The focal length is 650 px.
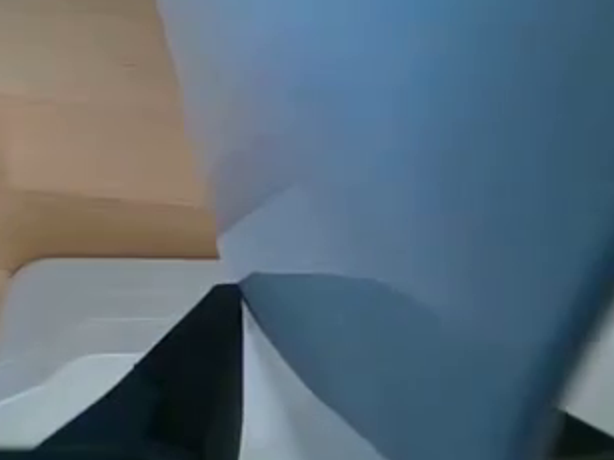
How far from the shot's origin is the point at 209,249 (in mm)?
339

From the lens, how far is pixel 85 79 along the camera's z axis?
0.891 ft

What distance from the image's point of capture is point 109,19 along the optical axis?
0.862 feet

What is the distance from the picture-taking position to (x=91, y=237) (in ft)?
1.018

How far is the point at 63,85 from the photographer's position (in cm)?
26.9

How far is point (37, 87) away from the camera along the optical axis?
0.871 ft

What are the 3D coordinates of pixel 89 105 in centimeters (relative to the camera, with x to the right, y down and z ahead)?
(-9.7, -5.5, 27.7)

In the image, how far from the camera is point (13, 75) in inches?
10.21

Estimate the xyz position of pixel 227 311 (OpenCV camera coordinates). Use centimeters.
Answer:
(-1.2, 1.2, 9.8)

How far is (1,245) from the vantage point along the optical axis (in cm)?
29.6

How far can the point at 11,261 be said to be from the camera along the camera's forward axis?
0.302 metres

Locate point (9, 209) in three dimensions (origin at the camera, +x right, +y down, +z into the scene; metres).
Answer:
(-0.139, -0.010, 0.288)
